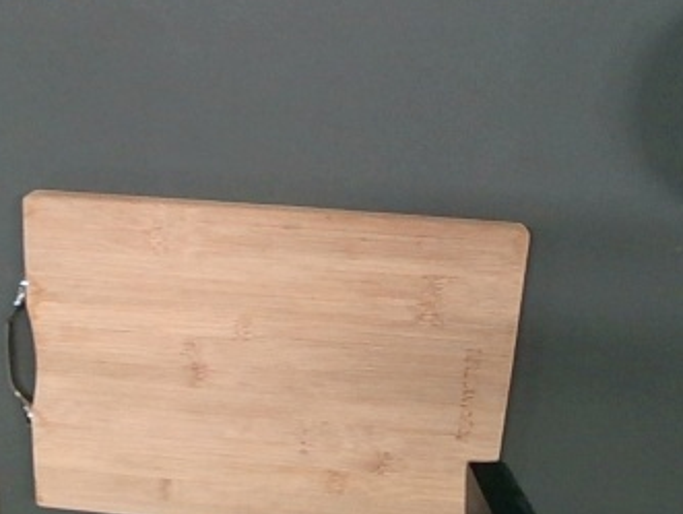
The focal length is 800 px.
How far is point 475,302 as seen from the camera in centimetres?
53.2

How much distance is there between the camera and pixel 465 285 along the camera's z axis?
52.8 centimetres

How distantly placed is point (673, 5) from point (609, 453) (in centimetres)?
30.2

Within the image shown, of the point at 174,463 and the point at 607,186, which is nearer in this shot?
the point at 607,186

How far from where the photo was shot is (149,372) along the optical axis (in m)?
0.55

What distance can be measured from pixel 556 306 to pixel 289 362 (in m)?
0.18

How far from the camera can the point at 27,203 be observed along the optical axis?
1.695 feet

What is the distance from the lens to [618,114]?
0.51 meters

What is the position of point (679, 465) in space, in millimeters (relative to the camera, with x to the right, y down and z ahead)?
(234, 144, 580)

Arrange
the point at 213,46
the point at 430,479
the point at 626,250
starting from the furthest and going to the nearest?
the point at 430,479 → the point at 626,250 → the point at 213,46

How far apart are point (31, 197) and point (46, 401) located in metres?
0.15

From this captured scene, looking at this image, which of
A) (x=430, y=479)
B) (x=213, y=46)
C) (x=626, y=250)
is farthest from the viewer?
(x=430, y=479)

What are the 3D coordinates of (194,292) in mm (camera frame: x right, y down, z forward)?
(-99, 23, 533)

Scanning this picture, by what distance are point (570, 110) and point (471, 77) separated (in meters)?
0.07

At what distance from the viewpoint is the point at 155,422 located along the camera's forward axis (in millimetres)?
564

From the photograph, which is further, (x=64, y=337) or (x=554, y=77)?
(x=64, y=337)

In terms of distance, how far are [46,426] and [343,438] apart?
0.699 feet

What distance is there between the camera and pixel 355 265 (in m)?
0.53

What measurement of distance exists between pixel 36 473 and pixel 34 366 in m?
0.08

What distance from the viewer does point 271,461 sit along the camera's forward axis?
0.57 m

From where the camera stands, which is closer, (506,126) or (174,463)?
(506,126)

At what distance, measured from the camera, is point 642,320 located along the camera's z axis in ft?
1.80

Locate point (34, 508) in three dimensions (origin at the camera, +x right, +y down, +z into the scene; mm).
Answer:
(-232, 190, 597)
